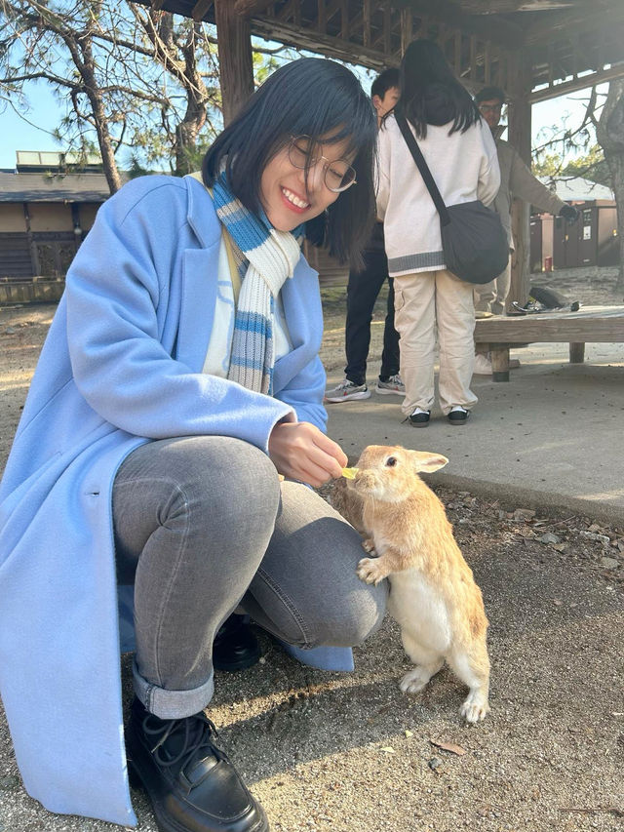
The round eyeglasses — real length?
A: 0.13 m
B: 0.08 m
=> A
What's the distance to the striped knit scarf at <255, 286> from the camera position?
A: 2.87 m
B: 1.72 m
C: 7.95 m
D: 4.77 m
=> B
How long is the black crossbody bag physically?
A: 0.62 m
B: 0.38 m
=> A
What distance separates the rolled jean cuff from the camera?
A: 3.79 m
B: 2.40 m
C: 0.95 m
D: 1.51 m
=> D
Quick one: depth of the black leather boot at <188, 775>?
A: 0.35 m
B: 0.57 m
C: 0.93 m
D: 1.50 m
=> D
